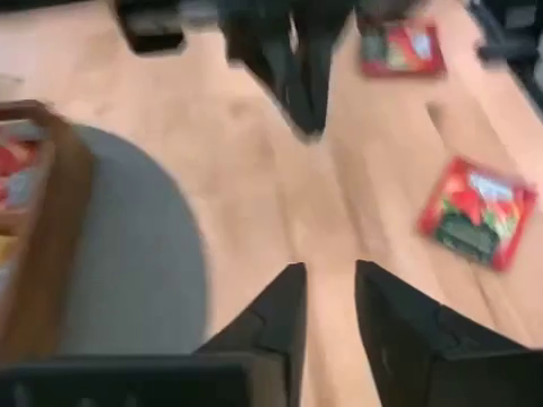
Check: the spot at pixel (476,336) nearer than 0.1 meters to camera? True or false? true
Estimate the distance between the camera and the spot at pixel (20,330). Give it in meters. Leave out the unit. 0.216
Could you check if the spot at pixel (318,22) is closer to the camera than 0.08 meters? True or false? false
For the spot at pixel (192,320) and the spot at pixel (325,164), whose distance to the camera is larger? spot at pixel (325,164)
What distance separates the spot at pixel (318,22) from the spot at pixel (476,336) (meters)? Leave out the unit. 0.180
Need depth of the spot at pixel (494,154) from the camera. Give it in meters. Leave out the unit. 0.279
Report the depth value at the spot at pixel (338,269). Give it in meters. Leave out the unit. 0.246
